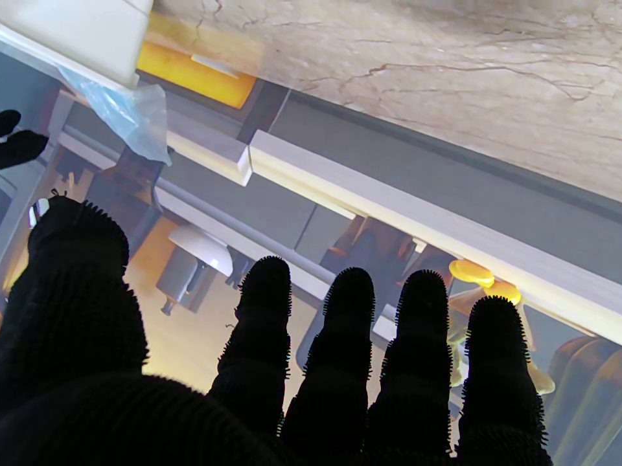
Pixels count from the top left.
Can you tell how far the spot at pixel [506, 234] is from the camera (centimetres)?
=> around 43.1 cm
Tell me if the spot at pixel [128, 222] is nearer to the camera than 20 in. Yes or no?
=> no
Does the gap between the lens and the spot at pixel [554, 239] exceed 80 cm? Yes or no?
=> no
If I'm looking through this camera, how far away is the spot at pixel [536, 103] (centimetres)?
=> around 28.7 cm
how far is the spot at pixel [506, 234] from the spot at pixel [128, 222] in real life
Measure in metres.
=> around 0.650 m
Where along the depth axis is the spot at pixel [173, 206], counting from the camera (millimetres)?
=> around 656 mm
